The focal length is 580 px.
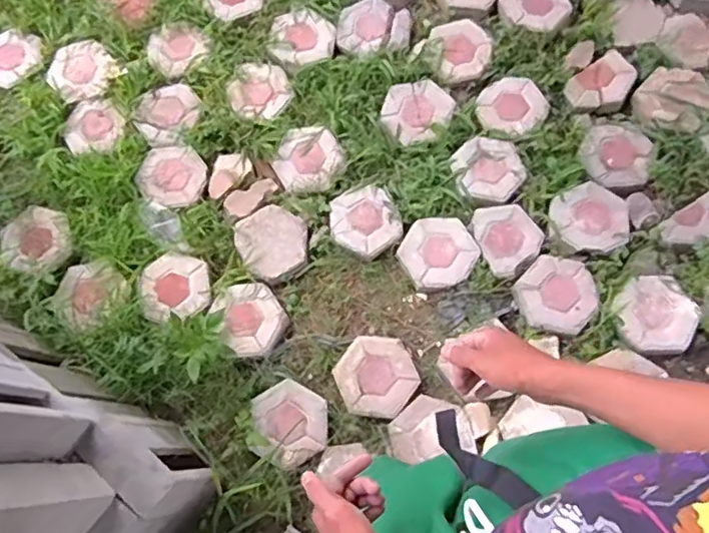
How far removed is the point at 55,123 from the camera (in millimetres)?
1675

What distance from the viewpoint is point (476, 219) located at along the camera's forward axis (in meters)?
1.565

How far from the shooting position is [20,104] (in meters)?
1.691

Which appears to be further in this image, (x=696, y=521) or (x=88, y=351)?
(x=88, y=351)

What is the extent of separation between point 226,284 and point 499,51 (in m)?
1.037

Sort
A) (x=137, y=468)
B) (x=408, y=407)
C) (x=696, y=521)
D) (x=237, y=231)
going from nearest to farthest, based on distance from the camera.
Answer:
(x=696, y=521), (x=137, y=468), (x=408, y=407), (x=237, y=231)

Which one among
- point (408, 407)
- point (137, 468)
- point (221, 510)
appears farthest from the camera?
point (408, 407)

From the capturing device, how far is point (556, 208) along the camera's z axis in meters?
1.569

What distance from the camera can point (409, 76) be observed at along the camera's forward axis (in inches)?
66.74

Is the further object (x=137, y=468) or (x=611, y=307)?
(x=611, y=307)

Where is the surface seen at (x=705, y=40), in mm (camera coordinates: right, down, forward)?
(1018, -655, 1675)

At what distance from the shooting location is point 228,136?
1650mm

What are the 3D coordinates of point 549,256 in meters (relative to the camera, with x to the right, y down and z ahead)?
(0.518, -0.025, 1.536)

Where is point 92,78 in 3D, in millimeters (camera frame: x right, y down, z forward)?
(-774, -555, 1707)

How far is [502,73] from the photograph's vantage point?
1.705 meters

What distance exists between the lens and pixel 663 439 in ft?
1.587

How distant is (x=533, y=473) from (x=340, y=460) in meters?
0.871

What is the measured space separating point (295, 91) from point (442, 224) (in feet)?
1.895

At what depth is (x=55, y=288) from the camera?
147.7 cm

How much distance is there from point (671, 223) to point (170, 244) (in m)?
1.351

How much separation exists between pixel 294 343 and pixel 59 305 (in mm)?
595

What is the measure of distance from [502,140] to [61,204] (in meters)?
1.245

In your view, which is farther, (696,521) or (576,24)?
(576,24)
